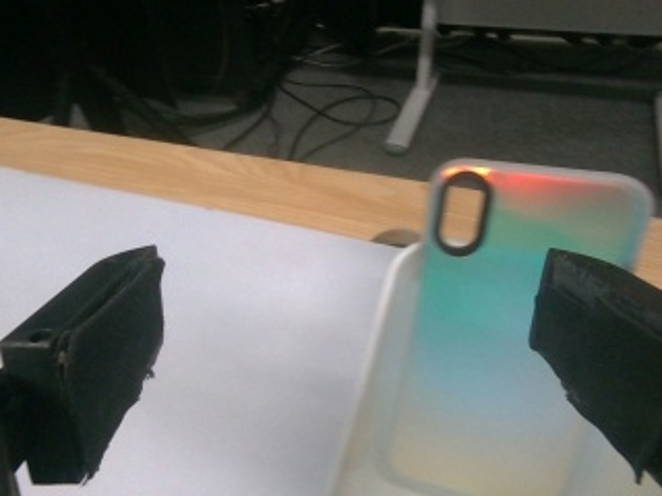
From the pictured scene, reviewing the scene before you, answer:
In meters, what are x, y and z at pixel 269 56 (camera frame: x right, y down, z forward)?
(-0.230, -0.716, 1.664)

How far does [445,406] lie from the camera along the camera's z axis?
0.191m

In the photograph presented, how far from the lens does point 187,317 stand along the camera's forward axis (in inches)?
11.21

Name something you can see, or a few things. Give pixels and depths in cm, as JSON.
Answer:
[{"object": "leaning iridescent phone case", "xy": [505, 342], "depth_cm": 18.1}]

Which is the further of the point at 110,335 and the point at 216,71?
the point at 216,71

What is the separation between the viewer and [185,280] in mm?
306

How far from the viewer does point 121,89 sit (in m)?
1.377

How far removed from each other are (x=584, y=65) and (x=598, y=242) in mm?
1893

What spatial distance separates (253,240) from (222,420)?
0.133 meters

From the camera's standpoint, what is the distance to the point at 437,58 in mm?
1823

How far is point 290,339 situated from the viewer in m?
0.270

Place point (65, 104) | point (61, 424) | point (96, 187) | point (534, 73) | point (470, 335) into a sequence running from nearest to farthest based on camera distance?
point (61, 424)
point (470, 335)
point (96, 187)
point (65, 104)
point (534, 73)

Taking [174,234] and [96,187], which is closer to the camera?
[174,234]

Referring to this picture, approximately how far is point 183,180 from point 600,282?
1.268 feet

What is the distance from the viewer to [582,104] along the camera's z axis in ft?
5.115

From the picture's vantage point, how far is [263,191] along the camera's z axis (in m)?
0.396

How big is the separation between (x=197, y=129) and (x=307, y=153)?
1.445 ft

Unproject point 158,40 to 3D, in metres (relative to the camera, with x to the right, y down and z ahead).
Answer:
(-0.526, -0.634, 1.330)
